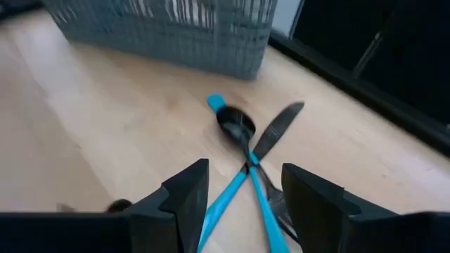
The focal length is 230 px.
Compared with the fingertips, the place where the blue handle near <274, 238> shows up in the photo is lower.
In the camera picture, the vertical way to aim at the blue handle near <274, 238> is down.
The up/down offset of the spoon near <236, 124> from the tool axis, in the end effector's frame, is 29 mm down.
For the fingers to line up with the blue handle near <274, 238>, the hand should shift 30 mm right.
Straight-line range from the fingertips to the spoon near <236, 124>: 146 mm.
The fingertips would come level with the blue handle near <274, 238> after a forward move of 52 mm.
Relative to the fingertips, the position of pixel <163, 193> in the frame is lower.
